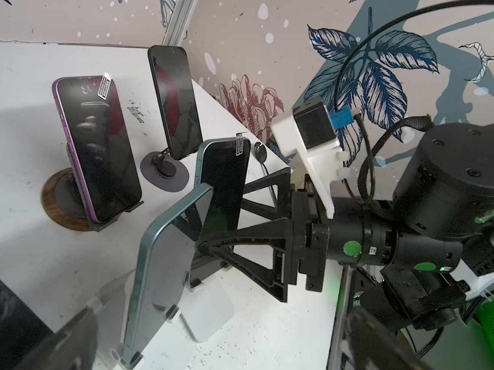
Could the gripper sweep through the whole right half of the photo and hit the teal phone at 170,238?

No

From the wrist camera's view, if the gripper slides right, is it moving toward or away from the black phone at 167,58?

Away from

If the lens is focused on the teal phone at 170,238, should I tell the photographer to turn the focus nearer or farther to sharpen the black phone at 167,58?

Farther

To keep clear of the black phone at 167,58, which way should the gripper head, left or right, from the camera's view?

Right

